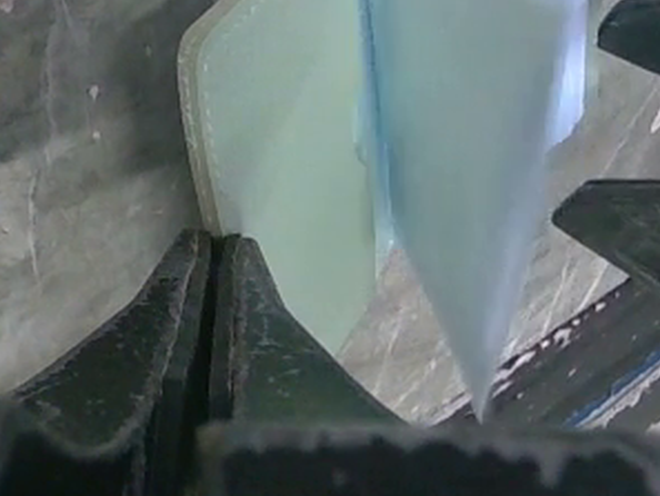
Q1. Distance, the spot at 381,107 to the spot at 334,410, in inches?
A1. ~5.4 inches

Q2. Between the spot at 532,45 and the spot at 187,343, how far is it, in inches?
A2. ~3.1 inches

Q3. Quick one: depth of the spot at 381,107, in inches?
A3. ~8.3 inches

